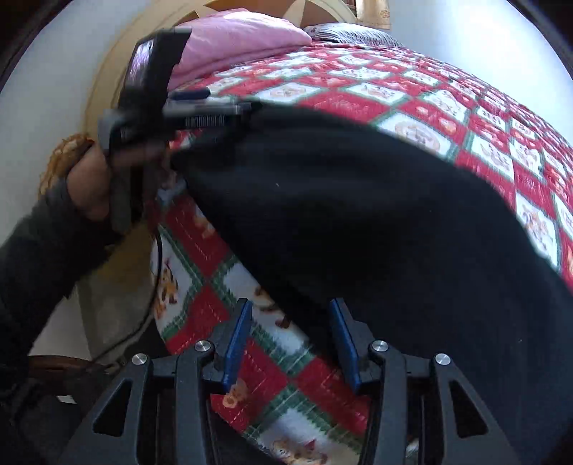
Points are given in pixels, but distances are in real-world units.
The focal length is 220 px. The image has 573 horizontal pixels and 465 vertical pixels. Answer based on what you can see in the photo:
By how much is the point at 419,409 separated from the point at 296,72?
495 millimetres

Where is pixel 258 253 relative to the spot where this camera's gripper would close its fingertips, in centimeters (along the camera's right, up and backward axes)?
(-2.1, 3.2, -1.1)

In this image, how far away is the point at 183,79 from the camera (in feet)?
1.396

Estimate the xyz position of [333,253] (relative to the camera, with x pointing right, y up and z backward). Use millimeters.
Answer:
(26, -4, -125)

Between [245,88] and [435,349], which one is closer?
[435,349]

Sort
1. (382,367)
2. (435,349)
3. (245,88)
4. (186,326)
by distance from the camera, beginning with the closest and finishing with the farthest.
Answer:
1. (382,367)
2. (435,349)
3. (186,326)
4. (245,88)

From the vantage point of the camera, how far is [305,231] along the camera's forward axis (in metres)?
0.132

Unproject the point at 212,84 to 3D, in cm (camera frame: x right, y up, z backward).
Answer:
(-16.5, 35.0, -36.0)

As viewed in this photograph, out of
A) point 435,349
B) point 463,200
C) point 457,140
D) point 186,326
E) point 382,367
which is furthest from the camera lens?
point 457,140

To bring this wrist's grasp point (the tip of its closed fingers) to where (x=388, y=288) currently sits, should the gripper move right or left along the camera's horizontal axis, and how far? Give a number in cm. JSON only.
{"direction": "right", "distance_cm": 5.4}

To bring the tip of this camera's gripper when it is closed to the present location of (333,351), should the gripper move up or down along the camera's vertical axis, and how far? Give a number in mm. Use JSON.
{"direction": "down", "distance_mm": 22}

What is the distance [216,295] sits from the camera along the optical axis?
0.492ft

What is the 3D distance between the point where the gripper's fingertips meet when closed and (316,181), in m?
0.083

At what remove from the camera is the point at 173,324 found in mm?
160

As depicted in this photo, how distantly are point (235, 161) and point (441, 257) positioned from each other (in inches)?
6.58

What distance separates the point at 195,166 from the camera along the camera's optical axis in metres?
0.184

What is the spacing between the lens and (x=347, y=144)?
147mm

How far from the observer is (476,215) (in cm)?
10.4

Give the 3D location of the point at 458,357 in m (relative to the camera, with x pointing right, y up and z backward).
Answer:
(0.093, -0.061, -0.082)

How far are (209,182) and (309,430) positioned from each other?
193 millimetres

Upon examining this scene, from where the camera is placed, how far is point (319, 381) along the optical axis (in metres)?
0.107

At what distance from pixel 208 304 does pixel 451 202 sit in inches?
7.17

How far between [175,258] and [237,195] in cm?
8.3

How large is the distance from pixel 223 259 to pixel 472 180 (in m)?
0.198

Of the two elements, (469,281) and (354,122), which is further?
(354,122)

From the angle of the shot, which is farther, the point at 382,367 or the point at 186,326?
the point at 186,326

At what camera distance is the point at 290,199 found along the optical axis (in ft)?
0.454
